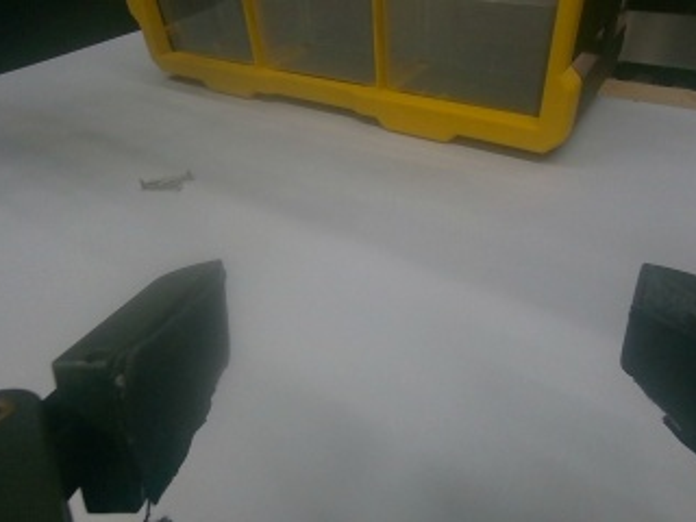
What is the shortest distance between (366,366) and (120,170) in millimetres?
246

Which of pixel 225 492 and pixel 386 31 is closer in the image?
pixel 225 492

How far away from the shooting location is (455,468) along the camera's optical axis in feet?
0.519

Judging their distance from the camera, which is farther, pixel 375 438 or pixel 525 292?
pixel 525 292

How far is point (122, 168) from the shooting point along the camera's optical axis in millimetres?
342

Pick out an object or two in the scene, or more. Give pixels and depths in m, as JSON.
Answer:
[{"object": "screw", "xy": [166, 181], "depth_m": 0.320}]

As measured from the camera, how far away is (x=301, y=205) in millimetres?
285

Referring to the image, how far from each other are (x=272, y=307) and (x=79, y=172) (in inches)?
8.38

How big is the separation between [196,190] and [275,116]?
0.360 feet

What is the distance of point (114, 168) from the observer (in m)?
0.343

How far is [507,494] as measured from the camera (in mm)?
150

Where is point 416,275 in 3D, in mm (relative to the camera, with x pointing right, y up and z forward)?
(34, -7, 230)

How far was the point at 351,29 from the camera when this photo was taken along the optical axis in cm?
33.1

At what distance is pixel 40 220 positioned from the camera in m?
0.300

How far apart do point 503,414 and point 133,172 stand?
0.288 metres

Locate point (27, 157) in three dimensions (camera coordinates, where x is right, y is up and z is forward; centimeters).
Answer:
(-24.2, 7.8, 37.1)

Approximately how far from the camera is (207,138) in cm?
36.6

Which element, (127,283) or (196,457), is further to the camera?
(127,283)
